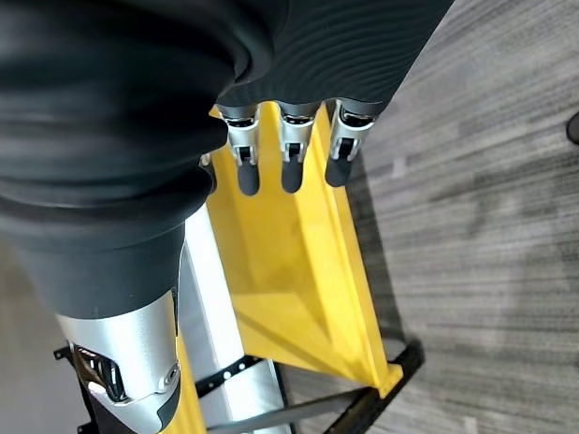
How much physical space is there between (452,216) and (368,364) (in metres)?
0.300

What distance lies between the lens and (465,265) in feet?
1.763

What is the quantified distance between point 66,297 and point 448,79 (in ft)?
1.994

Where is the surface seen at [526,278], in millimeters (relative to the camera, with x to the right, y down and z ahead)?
(378, 99, 482)

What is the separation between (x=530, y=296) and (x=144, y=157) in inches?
24.01

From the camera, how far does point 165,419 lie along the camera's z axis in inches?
3.56

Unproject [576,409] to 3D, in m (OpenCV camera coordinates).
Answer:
(0.451, 0.302, 0.452)

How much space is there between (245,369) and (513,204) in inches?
27.05

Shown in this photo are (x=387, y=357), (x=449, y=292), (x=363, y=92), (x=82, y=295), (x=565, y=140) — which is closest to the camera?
(x=82, y=295)

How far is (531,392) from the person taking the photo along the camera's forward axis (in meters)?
0.492

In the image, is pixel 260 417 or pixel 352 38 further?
pixel 260 417

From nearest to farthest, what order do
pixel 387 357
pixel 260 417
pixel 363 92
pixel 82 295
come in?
1. pixel 82 295
2. pixel 363 92
3. pixel 260 417
4. pixel 387 357

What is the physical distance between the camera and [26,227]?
50 mm

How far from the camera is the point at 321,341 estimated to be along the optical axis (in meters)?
0.563

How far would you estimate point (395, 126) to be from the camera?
1.925 ft

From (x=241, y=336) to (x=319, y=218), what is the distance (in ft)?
1.472

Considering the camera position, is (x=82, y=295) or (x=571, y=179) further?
(x=571, y=179)

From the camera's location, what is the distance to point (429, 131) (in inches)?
21.54

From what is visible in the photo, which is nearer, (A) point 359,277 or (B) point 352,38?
(B) point 352,38

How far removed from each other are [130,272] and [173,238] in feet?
0.038

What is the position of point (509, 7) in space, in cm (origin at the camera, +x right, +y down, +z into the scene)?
(32.4, -30.8, 45.5)

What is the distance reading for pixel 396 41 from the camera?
7.5cm

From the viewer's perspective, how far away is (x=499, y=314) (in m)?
0.510
